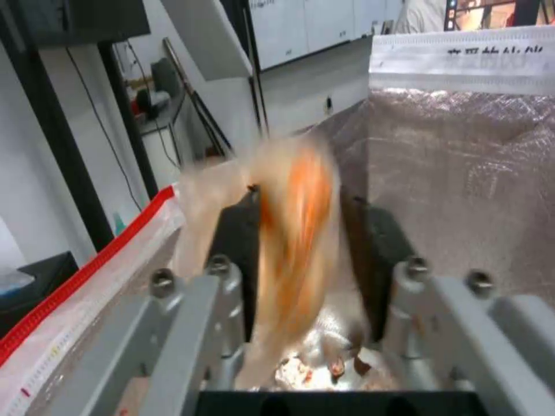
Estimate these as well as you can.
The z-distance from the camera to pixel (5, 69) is 0.65 meters.
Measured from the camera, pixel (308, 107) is 2.89 meters away.
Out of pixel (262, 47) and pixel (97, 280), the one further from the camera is pixel (262, 47).
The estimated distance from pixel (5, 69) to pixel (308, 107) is 2.49 meters.
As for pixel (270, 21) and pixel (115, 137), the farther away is pixel (270, 21).
